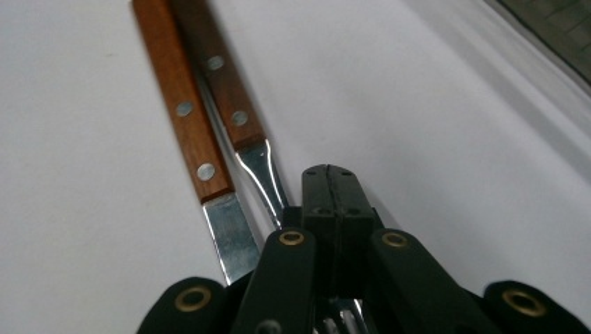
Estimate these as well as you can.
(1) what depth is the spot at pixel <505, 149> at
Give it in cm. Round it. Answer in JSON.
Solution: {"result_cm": 12}
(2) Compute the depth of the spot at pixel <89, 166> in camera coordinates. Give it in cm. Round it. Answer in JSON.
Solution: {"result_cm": 12}
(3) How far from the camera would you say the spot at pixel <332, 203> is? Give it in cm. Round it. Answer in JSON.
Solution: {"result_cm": 8}
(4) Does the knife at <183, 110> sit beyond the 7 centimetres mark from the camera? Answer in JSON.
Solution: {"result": true}
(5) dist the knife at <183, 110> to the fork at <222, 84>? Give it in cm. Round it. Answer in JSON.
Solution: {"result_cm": 2}
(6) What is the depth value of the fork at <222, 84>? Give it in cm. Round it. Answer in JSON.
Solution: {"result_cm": 12}
